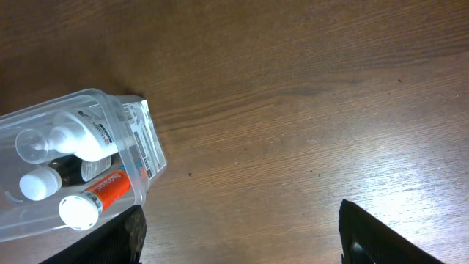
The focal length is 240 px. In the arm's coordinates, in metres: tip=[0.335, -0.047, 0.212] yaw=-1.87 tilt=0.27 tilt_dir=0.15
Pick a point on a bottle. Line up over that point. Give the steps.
Bottle: at (69, 171)
Where the gripper would land: (253, 126)
Offset right in the picture ≈ -0.201 m
Offset up in the picture ≈ -0.044 m
Picture right, in the arm's axes = (cos(yaw), sin(yaw)) = (cos(-1.87), sin(-1.87)) = (-0.295, -0.956)
Picture up, in the arm's axes = (-sin(yaw), cos(yaw)) = (0.956, -0.295)
Move = offset right × picture right + offset up × picture up = -0.201 × (-0.295, -0.956) + (-0.044) × (0.956, -0.295) = (0.017, 0.205) m
New position = tip + move = (0.335, -0.047) + (0.017, 0.205) = (0.352, 0.158) m
Distance to move = √(0.017² + 0.205²) = 0.206 m
Lined up before the move (within 0.02 m)? 0.206 ≥ 0.02, so no
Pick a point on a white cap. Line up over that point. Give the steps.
White cap: at (39, 182)
Where the gripper would land: (253, 126)
Offset right in the picture ≈ -0.202 m
Offset up in the picture ≈ -0.043 m
Picture right, in the arm's axes = (cos(yaw), sin(yaw)) = (cos(-1.87), sin(-1.87)) = (-0.295, -0.956)
Picture up, in the arm's axes = (-sin(yaw), cos(yaw)) = (0.956, -0.295)
Move = offset right × picture right + offset up × picture up = -0.202 × (-0.295, -0.956) + (-0.043) × (0.956, -0.295) = (0.018, 0.206) m
New position = tip + move = (0.335, -0.047) + (0.018, 0.206) = (0.353, 0.159) m
Distance to move = √(0.018² + 0.206²) = 0.207 m
Lined up before the move (within 0.02 m)? 0.207 ≥ 0.02, so no
